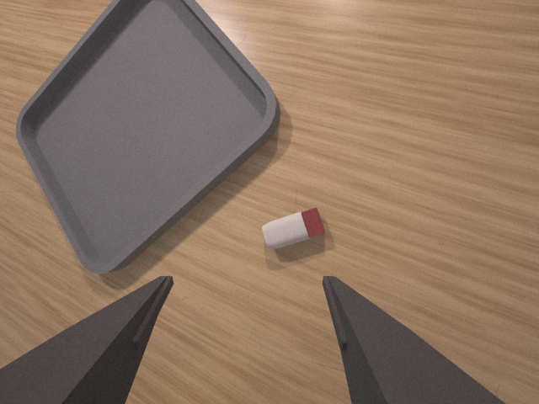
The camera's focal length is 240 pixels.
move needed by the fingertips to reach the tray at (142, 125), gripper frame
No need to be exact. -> left: 11 cm, up: 5 cm and forward: 15 cm
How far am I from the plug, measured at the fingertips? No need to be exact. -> around 7 cm
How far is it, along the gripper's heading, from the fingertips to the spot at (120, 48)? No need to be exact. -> around 20 cm
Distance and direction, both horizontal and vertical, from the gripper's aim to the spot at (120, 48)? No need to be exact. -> left: 14 cm and up: 12 cm
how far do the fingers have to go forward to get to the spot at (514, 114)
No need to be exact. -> around 8 cm
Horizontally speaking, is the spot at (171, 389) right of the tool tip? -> nope
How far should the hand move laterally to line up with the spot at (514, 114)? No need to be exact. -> right: 17 cm
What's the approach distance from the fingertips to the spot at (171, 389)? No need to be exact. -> around 4 cm
